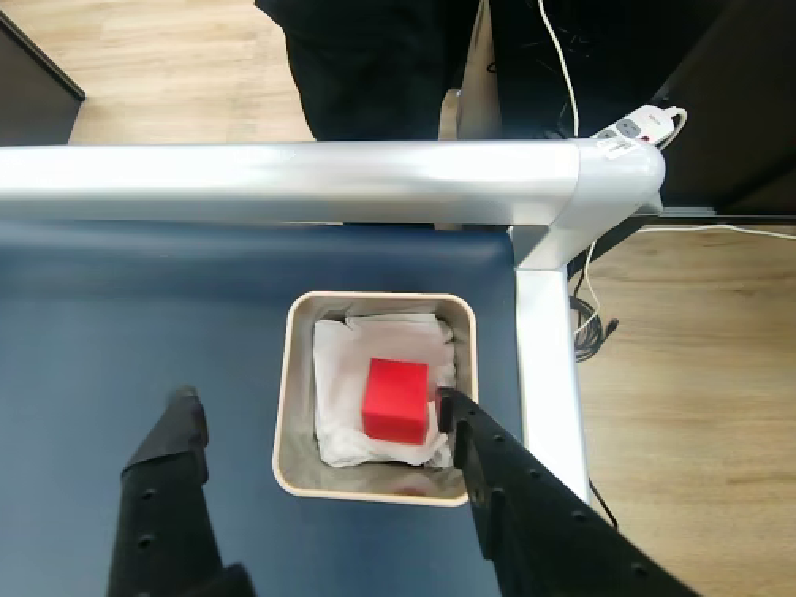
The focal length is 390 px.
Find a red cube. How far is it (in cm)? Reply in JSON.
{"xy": [398, 398], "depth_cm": 16.2}
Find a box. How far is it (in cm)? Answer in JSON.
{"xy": [291, 404], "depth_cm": 15.9}
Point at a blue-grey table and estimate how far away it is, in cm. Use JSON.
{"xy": [32, 374], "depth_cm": 24.4}
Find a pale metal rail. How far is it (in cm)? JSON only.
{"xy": [222, 182], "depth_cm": 16.4}
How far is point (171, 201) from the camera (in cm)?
17.3
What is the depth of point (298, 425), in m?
0.162
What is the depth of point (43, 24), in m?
1.471
